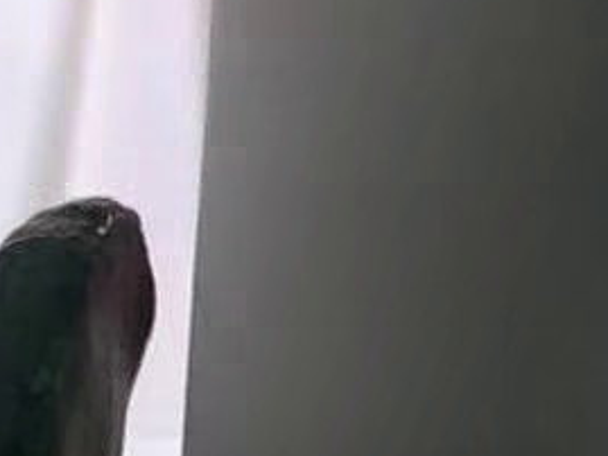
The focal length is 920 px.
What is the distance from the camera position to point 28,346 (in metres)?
0.066

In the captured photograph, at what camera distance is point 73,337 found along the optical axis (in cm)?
6.8

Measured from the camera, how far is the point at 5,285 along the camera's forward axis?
0.236ft

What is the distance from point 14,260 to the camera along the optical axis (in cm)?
7.6

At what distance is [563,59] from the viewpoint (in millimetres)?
49

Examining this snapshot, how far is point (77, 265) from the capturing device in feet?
0.245
